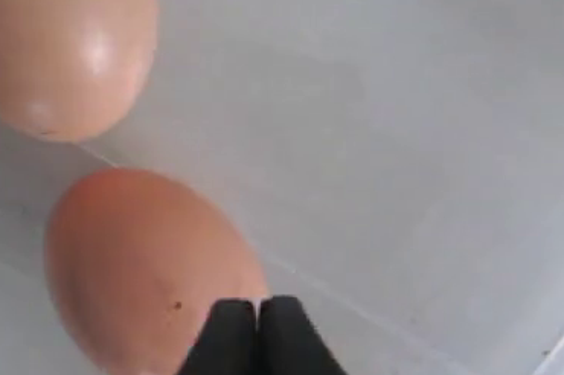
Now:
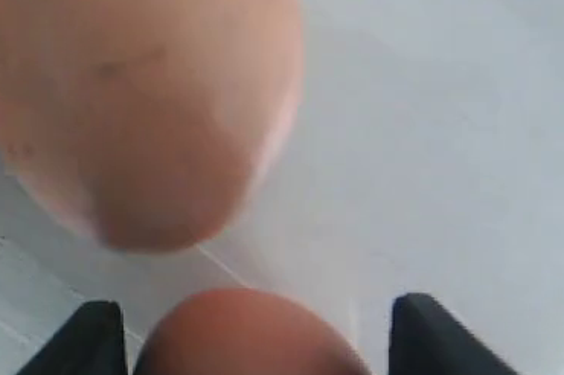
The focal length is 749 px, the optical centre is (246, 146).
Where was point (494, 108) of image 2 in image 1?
[308, 69]
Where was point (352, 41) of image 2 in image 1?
[192, 36]
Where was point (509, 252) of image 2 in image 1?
[348, 176]
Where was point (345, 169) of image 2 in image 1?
[209, 133]
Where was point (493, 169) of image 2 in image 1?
[319, 115]
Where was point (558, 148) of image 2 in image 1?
[363, 91]
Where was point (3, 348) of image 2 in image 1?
out of view
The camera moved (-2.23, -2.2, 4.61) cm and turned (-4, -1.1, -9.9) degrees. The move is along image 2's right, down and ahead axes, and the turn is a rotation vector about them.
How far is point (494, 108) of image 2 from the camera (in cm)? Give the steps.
Match in image 1: (308, 69)
Lens distortion: small
Without the rotation = (308, 69) rotated by (4, 1.1, 9.9) degrees = (340, 29)
Shift in x = 340 - 494 = -154 px
Pixels from centre = 340 - 246 = 94 px
Depth = (focal length * move right - pixels from centre * move ahead) / shift = (749 * (-2.23) - 94 * 4.61) / (-154) = (-1670.27 - 433.34) / (-154) = -2103.61 / (-154) = 13.7 cm
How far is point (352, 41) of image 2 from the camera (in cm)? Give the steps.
Match in image 1: (192, 36)
Lens distortion: small
Without the rotation = (192, 36) rotated by (4, 1.1, 9.9) degrees = (230, -24)
Shift in x = 230 - 352 = -122 px
Pixels from centre = 230 - 246 = -16 px
Depth = (focal length * move right - pixels from centre * move ahead) / shift = (749 * (-2.23) - (-16) * 4.61) / (-122) = (-1670.27 - (-73.76)) / (-122) = -1596.51 / (-122) = 13.1 cm
